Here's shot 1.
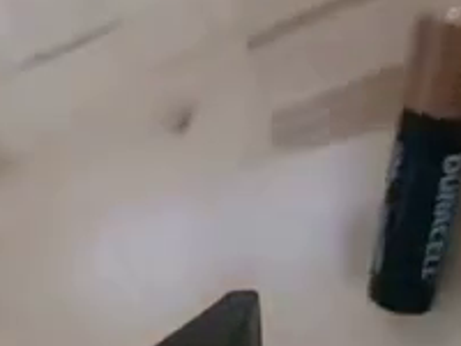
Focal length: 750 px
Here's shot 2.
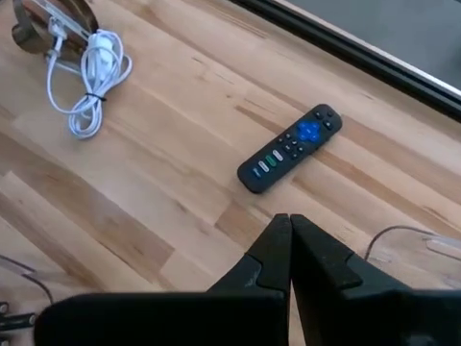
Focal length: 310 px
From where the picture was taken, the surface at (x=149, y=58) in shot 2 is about 44.1 centimeters away.
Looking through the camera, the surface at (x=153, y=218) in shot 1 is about 13.4 centimeters away.
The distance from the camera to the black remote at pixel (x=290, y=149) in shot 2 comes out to 35.3 centimeters.
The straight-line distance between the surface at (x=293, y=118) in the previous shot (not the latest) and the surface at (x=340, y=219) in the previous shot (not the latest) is 1.7 centimeters.
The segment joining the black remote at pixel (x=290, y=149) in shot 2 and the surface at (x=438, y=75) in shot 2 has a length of 138.4 centimeters.
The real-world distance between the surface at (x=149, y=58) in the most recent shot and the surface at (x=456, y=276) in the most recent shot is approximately 46.2 centimeters.
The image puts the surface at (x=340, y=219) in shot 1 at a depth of 11.5 centimeters.
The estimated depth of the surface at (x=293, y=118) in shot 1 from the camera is 11.6 centimeters.
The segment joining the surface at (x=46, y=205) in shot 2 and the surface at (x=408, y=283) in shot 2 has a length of 42.0 centimeters.
